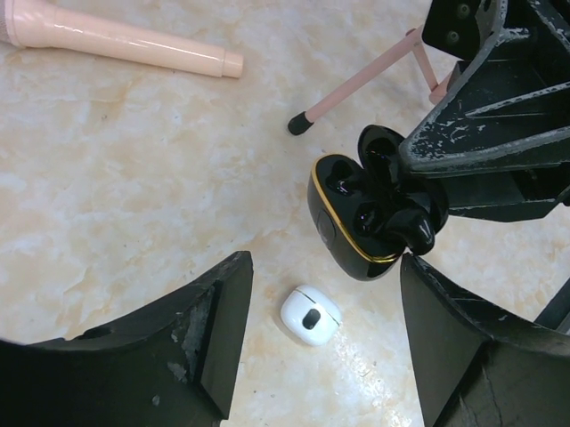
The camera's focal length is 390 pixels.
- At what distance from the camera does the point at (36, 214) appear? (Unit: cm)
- Approximately 34.5 centimeters.
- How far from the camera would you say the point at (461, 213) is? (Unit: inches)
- That's 6.4 inches.
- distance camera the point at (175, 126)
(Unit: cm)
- Somewhere near 40.1 centimeters.
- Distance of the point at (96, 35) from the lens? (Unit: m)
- It's roughly 0.381 meters from the lens.
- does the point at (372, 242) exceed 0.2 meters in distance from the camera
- nope
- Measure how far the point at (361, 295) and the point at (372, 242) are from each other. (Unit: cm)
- It comes to 25.9 centimeters.
